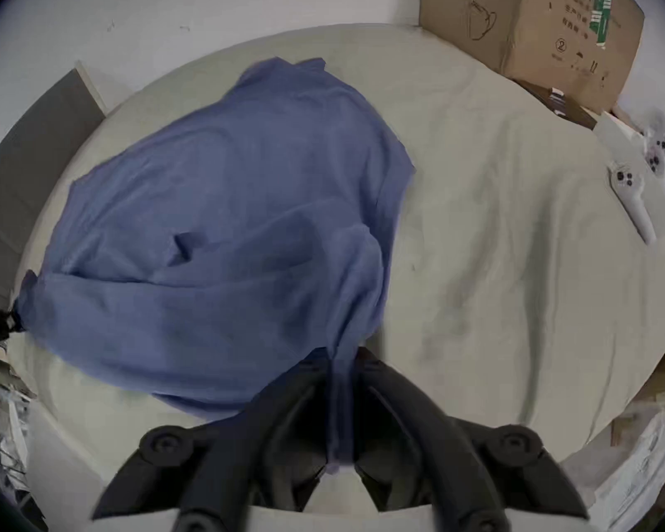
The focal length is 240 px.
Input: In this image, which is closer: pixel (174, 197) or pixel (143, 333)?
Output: pixel (143, 333)
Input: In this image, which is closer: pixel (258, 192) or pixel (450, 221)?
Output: pixel (450, 221)
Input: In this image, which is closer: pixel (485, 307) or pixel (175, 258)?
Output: pixel (485, 307)
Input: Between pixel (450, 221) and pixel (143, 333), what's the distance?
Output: 26.3 cm
